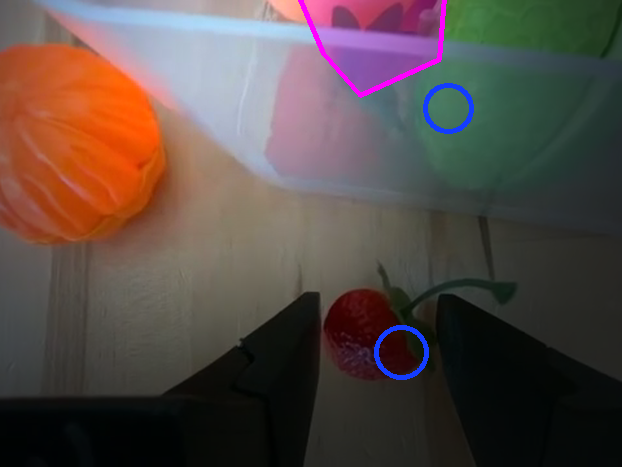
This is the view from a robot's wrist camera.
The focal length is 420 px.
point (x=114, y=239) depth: 13.1 centimetres
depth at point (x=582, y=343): 11.0 centimetres
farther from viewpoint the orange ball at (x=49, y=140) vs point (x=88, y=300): Point (x=88, y=300)
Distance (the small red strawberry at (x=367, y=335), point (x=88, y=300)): 8.4 centimetres
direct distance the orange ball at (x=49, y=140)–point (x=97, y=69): 2.3 centimetres
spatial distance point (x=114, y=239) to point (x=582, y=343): 13.9 centimetres
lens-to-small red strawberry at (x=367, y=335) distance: 10.4 centimetres
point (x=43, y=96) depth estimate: 10.3 centimetres
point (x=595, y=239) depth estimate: 11.5 centimetres
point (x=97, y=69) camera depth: 11.1 centimetres
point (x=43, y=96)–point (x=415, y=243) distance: 10.1 centimetres
